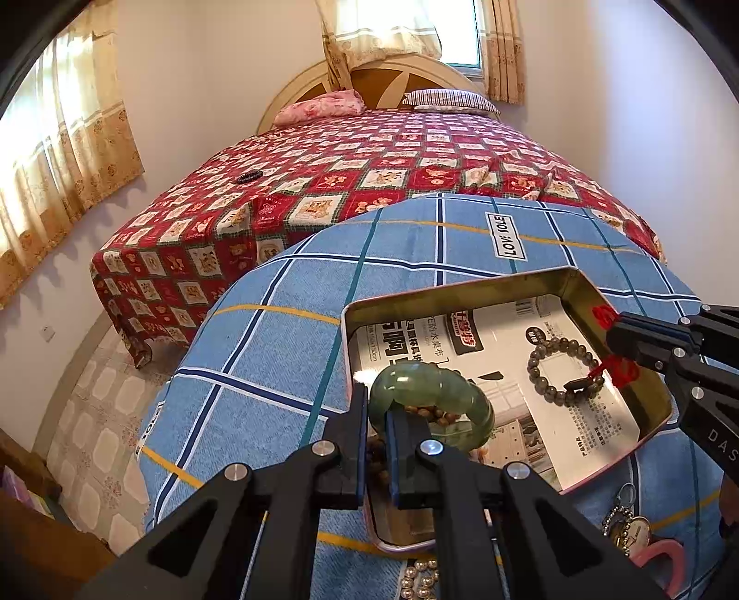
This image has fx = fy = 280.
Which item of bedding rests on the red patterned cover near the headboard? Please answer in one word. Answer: Pillow
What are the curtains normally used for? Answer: They are normally used to cover windows and block light.
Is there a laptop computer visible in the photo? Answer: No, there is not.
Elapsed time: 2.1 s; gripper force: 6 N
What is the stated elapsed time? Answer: 2.1 s
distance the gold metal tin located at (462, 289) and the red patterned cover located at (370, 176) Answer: It comes to 38.4 cm.
